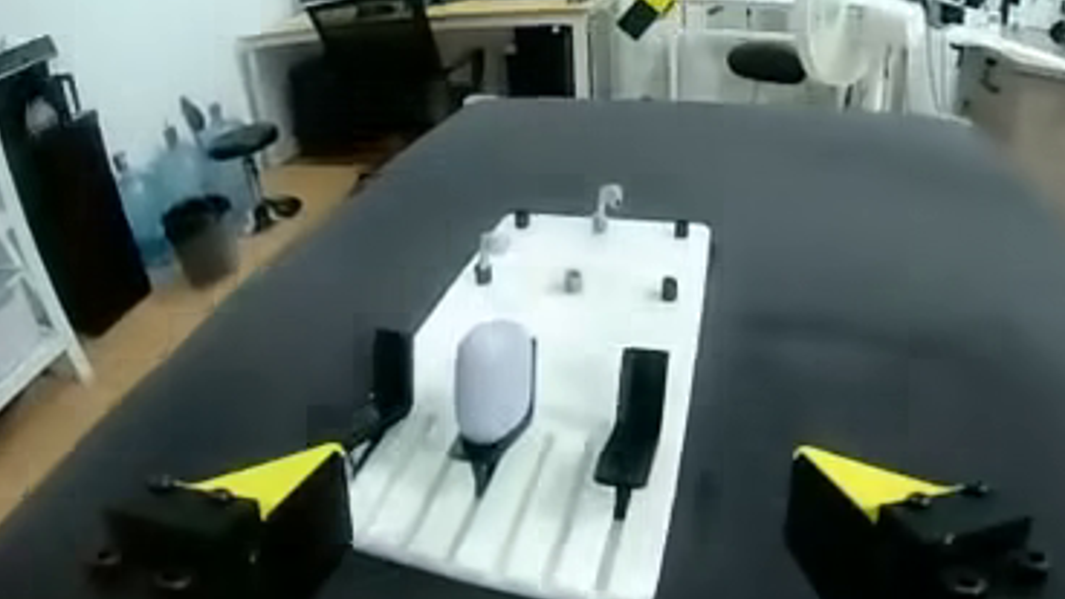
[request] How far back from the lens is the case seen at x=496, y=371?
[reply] 24.2cm from the camera.
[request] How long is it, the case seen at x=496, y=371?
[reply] I make the case seen at x=496, y=371 about 5.3cm.
